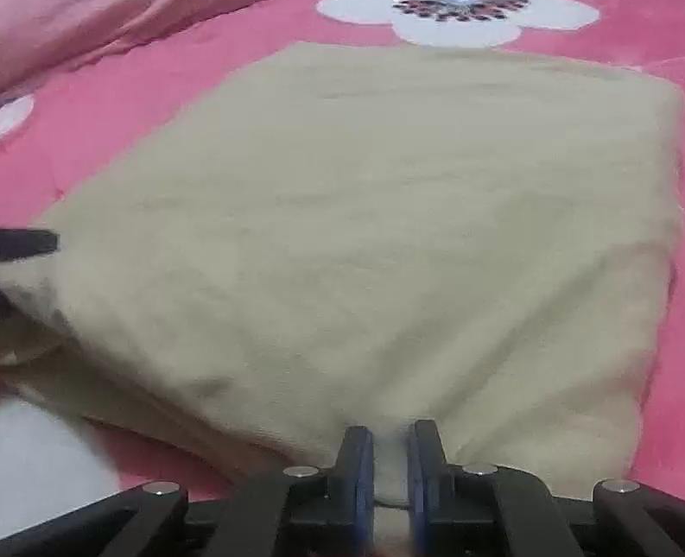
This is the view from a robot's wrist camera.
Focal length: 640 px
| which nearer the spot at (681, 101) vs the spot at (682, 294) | the spot at (682, 294) |
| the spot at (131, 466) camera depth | 19.3cm |
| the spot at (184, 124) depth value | 29.0cm |
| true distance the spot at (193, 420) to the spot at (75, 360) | 5.9cm |
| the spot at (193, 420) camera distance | 17.5cm |
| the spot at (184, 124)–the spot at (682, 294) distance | 22.7cm |
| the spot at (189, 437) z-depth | 18.5cm |
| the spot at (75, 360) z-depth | 20.5cm |
